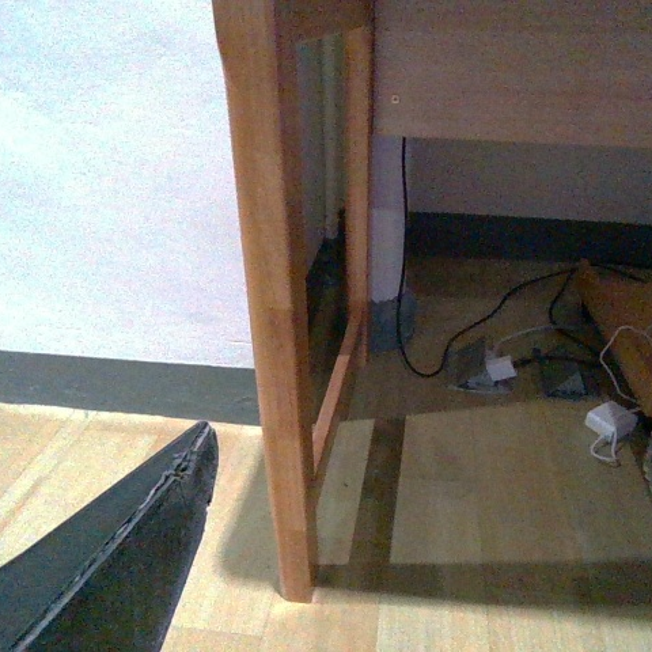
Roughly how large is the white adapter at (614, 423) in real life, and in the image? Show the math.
Physical size ~ 6.5 cm
Opposite edges: (596, 407), (627, 434)
Apparent size = sqrt((627 - 596)**2 + (434 - 407)**2) = 41 px
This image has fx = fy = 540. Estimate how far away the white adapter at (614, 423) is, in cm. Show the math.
Distance from the camera = focal length * physical size / apparent size = 540 * 6.5 / 41 = 85.6 cm
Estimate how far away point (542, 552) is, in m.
0.691
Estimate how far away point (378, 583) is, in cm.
65.1
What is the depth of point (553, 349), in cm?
111.6
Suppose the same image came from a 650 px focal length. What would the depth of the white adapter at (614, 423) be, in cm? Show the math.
Distance from the camera = focal length * physical size / apparent size = 650 * 6.5 / 41 = 103.0 cm
